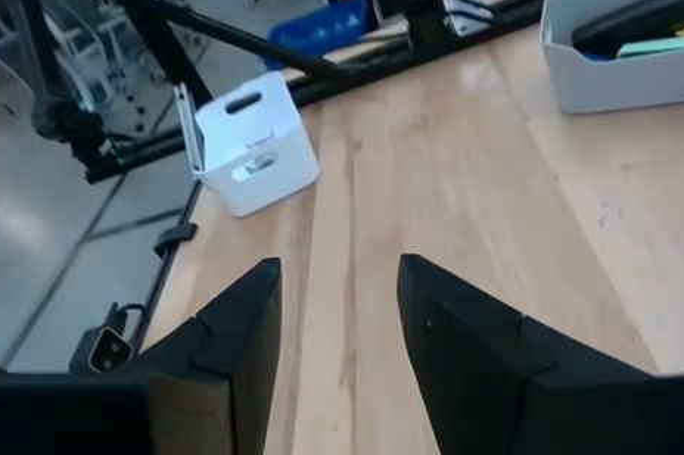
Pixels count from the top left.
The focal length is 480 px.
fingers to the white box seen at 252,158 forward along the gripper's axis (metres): 0.417
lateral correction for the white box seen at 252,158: left
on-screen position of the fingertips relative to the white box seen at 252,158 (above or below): below
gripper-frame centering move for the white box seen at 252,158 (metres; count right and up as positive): [-0.056, -0.097]
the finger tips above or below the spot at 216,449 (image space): above
